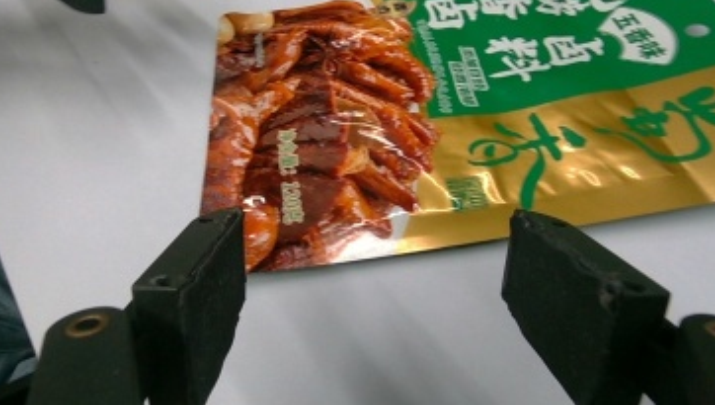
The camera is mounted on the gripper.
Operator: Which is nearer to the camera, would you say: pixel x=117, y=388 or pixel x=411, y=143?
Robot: pixel x=117, y=388
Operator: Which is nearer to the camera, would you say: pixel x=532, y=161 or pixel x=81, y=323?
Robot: pixel x=81, y=323
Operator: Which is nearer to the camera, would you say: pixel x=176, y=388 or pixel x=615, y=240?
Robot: pixel x=176, y=388
